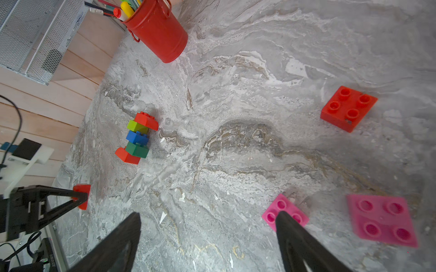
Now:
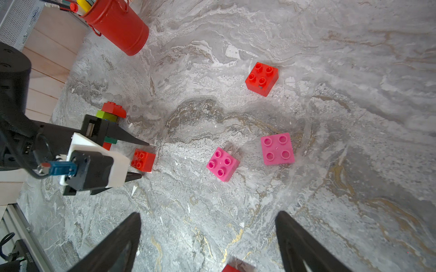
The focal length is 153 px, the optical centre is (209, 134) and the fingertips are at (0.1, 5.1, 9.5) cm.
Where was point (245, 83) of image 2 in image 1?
[320, 111]
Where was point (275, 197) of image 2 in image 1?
out of view
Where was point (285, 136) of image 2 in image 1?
[400, 204]
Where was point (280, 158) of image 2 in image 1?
[391, 236]
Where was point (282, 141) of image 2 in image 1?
[395, 211]
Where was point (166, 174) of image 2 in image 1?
[203, 208]
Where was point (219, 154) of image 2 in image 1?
[284, 205]
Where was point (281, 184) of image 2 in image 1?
[381, 269]
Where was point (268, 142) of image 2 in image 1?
[367, 207]
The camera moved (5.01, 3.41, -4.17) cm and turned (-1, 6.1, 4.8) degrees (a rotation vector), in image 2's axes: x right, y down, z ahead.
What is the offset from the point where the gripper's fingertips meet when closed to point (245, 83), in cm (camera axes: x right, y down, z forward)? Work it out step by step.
Same point in image 1: (320, 111)
Lens distortion: small
Corrected for the turn = (320, 111) rotated by (1, -6.1, -4.8) degrees = (295, 102)
Shift in x = 295 - 245 = 50 px
Pixels from centre = 295 - 209 = 86 px
Depth = (focal length · move right - pixels from centre · move ahead) / shift = (153 · 5.01 - 86 · (-4.17)) / 50 = (766.53 - (-358.62)) / 50 = 1125.15 / 50 = 22.5 cm
Right of the camera ≈ 5.4 cm
Down from the camera ≈ -7.1 cm
From the fingertips = (right, down, depth) - fingertips = (5.4, -7.1, 22.5) - (0.1, 5.1, 9.5) = (5.3, -12.2, 13.0) cm
Would the fingertips close on that exact spot? no
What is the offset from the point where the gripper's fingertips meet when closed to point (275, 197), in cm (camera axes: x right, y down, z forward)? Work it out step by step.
Same point in image 1: out of view, so can't triangulate
Estimated depth ≈ 18.4 cm
Right of the camera ≈ 8.0 cm
Down from the camera ≈ 7.1 cm
From the fingertips = (right, down, depth) - fingertips = (8.0, 7.1, 18.4) - (0.1, 5.1, 9.5) = (7.9, 2.0, 8.9) cm
Would the fingertips close on that exact spot? no
